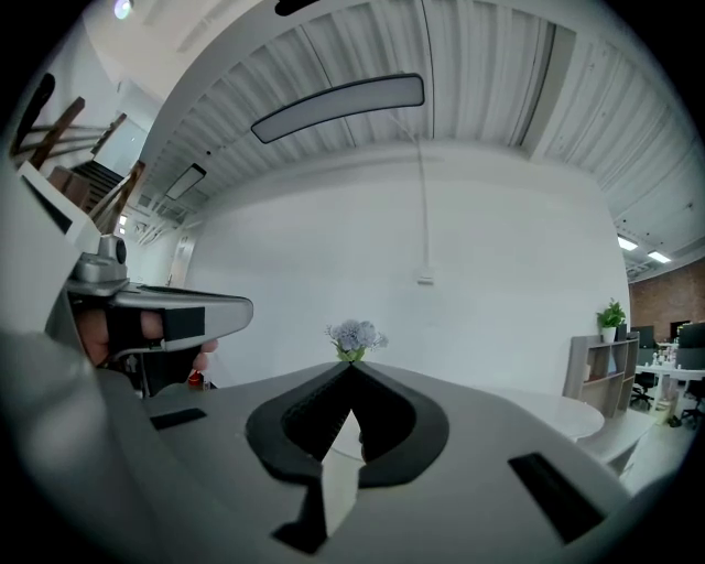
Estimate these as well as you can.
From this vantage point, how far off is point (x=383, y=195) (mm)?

It's 1131 mm away.

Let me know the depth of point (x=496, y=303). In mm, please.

755 mm from the camera.

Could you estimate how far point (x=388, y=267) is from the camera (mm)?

Roughly 997 mm from the viewpoint.

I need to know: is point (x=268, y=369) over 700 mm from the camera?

yes

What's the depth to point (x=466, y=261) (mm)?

About 859 mm from the camera.

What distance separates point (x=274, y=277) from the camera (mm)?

That's 1252 mm.

